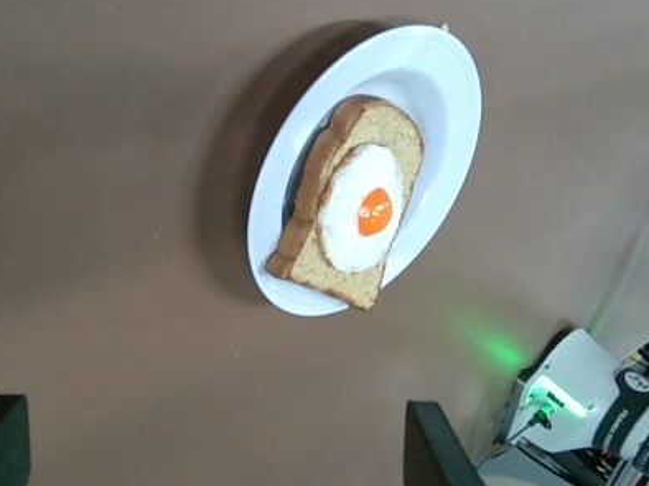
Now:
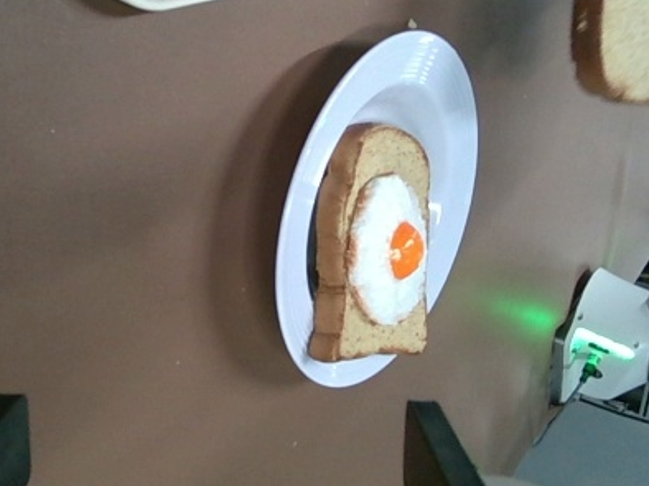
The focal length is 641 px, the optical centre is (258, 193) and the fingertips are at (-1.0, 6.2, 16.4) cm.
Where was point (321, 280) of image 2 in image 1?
[295, 212]
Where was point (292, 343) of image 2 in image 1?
[253, 253]
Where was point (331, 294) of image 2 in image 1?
[299, 224]
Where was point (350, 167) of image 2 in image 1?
[347, 126]
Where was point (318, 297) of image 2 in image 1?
[288, 225]
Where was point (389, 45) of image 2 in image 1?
[410, 32]
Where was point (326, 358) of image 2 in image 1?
[278, 274]
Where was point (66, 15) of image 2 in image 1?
out of view
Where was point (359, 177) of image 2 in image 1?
[354, 137]
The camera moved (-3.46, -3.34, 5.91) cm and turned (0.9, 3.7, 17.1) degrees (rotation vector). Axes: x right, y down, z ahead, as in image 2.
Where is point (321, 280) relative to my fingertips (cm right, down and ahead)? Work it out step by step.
Same point in image 1: (295, 212)
Lens distortion: small
Corrected for the turn = (295, 212) rotated by (-0.9, -3.7, -17.1) degrees = (260, 216)
Parallax in y = 216 - 280 = -64 px
Pixels from centre = 216 - 193 = 23 px
Depth = (focal length * move down - pixels from centre * move ahead) / parallax = (641 * (-3.34) - 23 * 5.91) / (-64) = (-2140.94 - 135.93) / (-64) = -2276.87 / (-64) = 35.6 cm
Right of the camera = (x - centre x) * depth / focal length = (321 - 258) * 35.6 / 641 = 3.5 cm
Down from the camera = (y - centre y) * depth / focal length = (280 - 193) * 35.6 / 641 = 4.8 cm
From the fingertips = (right, down, depth) - fingertips = (3.5, 4.8, 35.6) - (-1.0, 6.2, 16.4) = (4.5, -1.4, 19.2) cm
Is that point where the fingertips would close? no
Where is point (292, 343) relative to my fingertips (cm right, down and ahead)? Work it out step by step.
Same point in image 1: (253, 253)
Lens distortion: small
Corrected for the turn = (253, 253) rotated by (-0.9, -3.7, -17.1) degrees = (232, 268)
Parallax in y = 268 - 343 = -75 px
Pixels from centre = 268 - 193 = 75 px
Depth = (focal length * move down - pixels from centre * move ahead) / parallax = (641 * (-3.34) - 75 * 5.91) / (-75) = (-2140.94 - 443.25) / (-75) = -2584.19 / (-75) = 34.5 cm
Right of the camera = (x - centre x) * depth / focal length = (292 - 258) * 34.5 / 641 = 1.8 cm
Down from the camera = (y - centre y) * depth / focal length = (343 - 193) * 34.5 / 641 = 8.1 cm
From the fingertips = (right, down, depth) - fingertips = (1.8, 8.1, 34.5) - (-1.0, 6.2, 16.4) = (2.8, 1.9, 18.1) cm
Is that point where the fingertips would close? no
